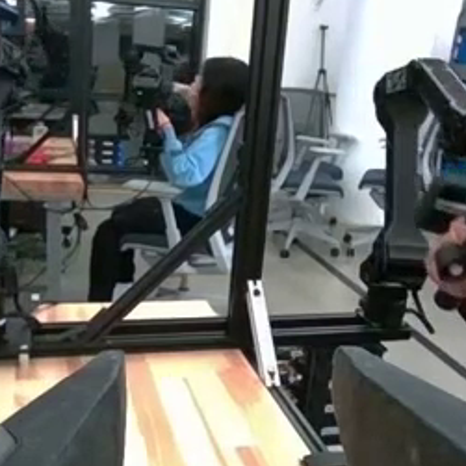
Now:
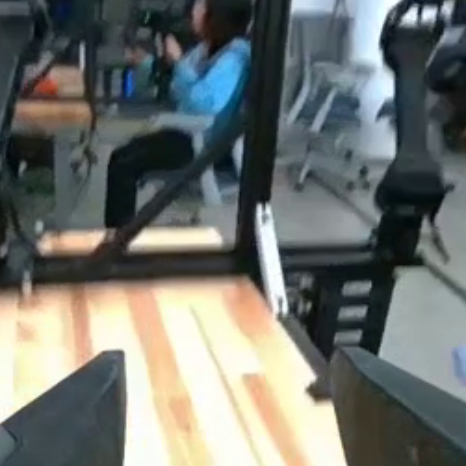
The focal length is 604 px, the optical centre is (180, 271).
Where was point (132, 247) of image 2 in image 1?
[127, 319]
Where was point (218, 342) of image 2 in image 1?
[212, 414]
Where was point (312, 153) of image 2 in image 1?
[297, 220]
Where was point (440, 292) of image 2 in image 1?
[426, 359]
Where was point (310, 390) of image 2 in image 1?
[304, 464]
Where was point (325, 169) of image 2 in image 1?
[310, 236]
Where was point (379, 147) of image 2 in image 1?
[363, 216]
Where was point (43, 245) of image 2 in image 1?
[39, 317]
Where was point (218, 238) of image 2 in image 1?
[211, 311]
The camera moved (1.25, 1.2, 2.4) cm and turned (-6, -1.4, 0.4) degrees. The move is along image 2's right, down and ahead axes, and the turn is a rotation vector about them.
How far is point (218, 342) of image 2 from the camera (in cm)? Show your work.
Same point in image 1: (212, 414)
Lens distortion: small
Without the rotation = (212, 414) rotated by (6, 1.4, -0.4) degrees = (227, 348)
Disparity in x = 227 − 218 = 9 px, too small to triangulate
Depth ≈ 70.6 cm
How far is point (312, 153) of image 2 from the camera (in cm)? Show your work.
Same point in image 1: (297, 220)
Lens distortion: small
Without the rotation = (297, 220) rotated by (6, 1.4, -0.4) degrees = (314, 154)
Disparity in x = 314 − 312 = 2 px, too small to triangulate
Depth ≈ 418.2 cm
